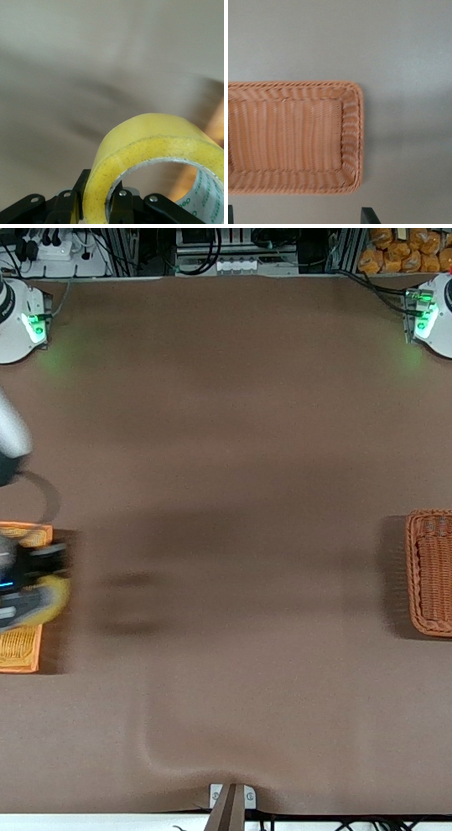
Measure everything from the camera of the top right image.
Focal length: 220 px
- the depth at the empty brown wicker basket near column 281, row 86?
- about 44.3cm
- How far does the empty brown wicker basket near column 281, row 86 sit to either side of the jaws?
- left: 5.0cm
- In the wrist image, what vertical offset does the empty brown wicker basket near column 281, row 86 have from the end effector's pointing axis?
- up: 14.0cm
